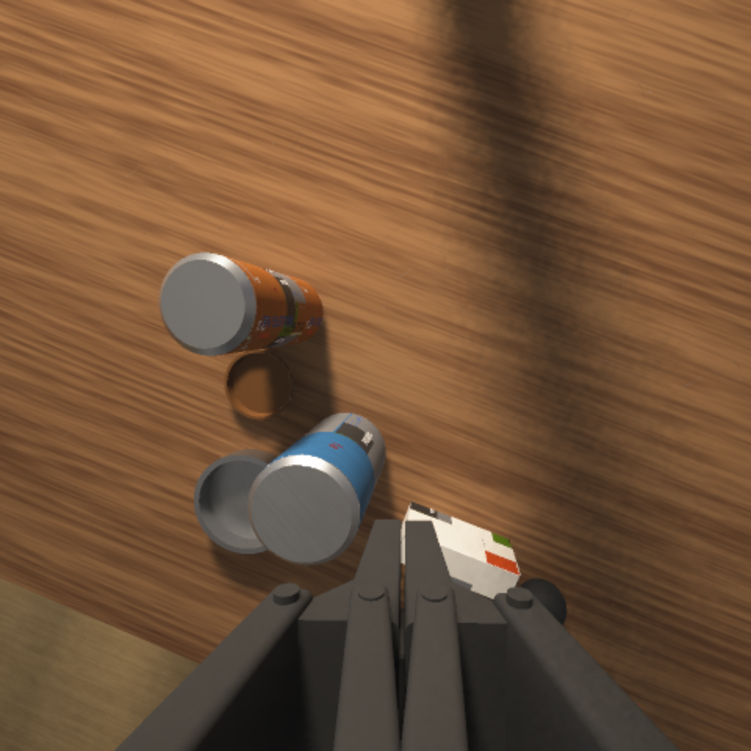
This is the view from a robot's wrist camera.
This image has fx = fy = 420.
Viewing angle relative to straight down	11 deg
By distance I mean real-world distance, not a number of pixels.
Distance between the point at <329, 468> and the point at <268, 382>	14.7 cm
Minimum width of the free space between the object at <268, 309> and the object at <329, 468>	6.5 cm
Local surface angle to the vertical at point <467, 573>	90 deg
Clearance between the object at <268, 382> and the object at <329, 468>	2.9 cm
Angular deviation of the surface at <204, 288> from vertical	90 deg
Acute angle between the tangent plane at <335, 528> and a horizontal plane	0 deg
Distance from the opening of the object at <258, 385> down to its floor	0.7 cm
